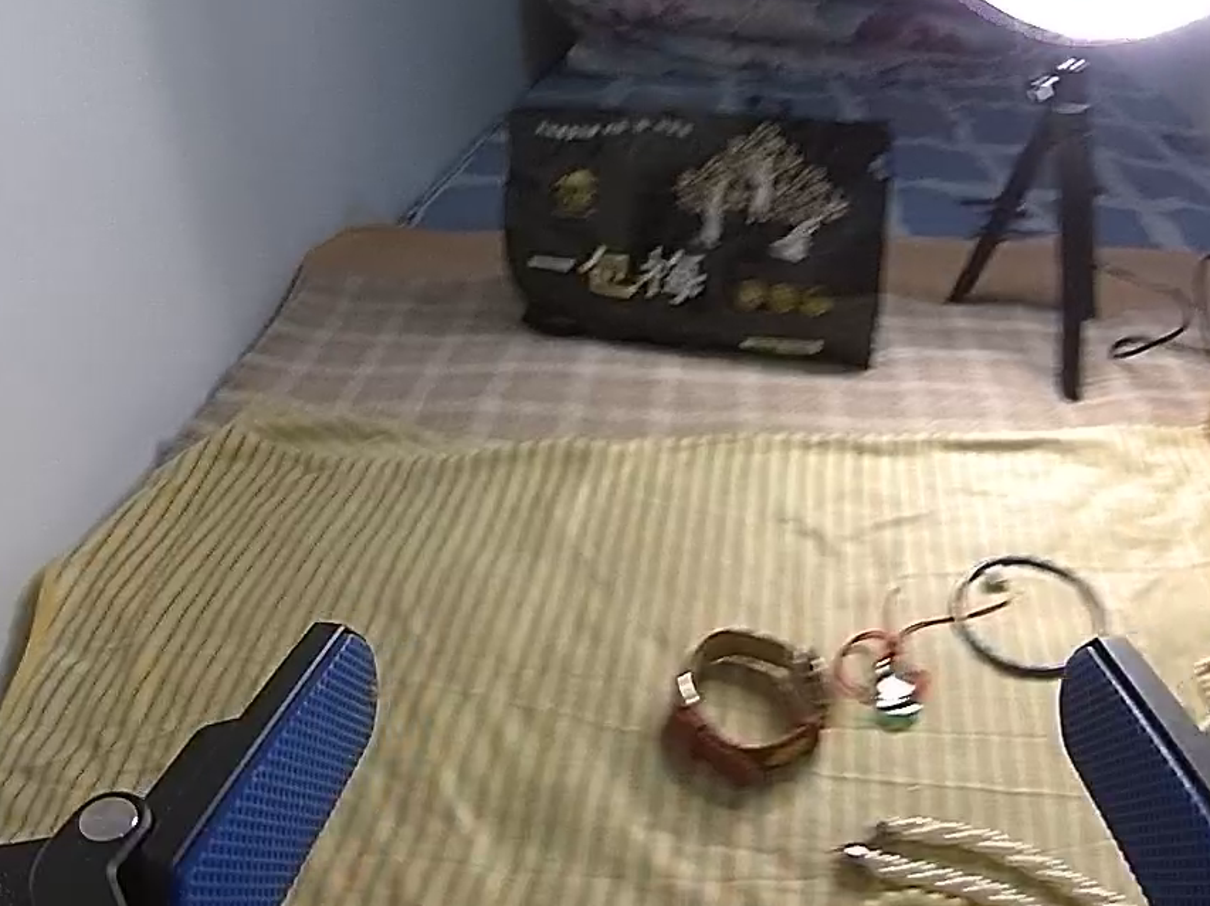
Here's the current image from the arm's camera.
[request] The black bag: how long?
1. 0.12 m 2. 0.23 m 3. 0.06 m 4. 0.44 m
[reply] 2.
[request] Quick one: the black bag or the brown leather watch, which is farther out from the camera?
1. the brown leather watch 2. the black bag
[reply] 2.
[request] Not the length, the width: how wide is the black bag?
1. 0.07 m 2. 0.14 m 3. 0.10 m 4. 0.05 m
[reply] 2.
